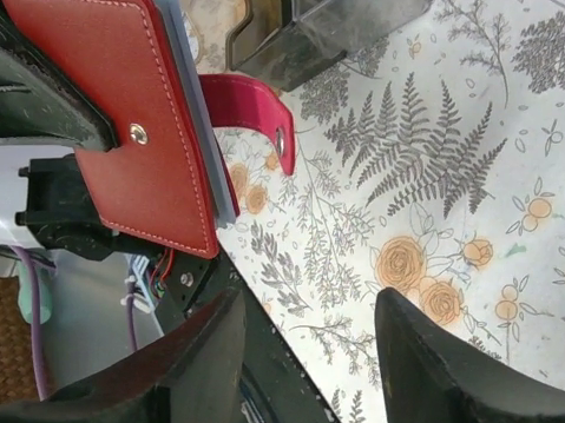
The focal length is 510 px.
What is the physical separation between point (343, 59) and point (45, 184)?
285 millimetres

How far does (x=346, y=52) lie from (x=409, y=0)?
0.231 feet

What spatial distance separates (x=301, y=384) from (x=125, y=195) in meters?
0.235

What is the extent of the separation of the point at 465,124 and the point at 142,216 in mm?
217

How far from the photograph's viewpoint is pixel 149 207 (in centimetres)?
21.3

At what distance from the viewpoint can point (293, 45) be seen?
1.325ft

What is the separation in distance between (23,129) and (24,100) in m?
0.016

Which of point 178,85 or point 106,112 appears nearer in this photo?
point 178,85

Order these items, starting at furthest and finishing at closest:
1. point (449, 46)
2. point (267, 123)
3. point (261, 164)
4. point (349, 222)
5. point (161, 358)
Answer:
point (261, 164), point (349, 222), point (449, 46), point (267, 123), point (161, 358)

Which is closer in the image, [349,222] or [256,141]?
[349,222]

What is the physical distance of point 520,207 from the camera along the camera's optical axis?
0.289 metres

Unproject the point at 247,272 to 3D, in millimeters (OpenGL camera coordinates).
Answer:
(-32, -56, -466)

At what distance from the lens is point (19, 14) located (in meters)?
0.181

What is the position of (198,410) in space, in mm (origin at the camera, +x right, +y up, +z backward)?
(-14, -34, -85)

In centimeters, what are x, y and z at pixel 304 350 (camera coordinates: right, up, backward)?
(1.8, -10.9, -39.3)

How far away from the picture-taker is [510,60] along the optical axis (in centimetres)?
31.4

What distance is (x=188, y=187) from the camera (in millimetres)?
192

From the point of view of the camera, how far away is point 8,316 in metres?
0.774

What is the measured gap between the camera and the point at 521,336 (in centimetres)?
27.4

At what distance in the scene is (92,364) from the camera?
0.660m

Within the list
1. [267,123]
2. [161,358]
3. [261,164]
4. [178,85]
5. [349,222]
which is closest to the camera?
[161,358]

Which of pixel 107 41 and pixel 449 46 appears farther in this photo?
pixel 449 46
